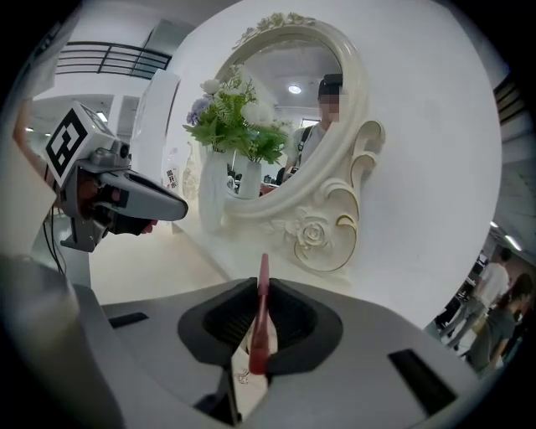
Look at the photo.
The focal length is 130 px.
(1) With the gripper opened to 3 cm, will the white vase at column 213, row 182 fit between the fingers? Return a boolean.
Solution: false
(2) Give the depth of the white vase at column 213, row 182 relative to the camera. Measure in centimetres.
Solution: 27.6
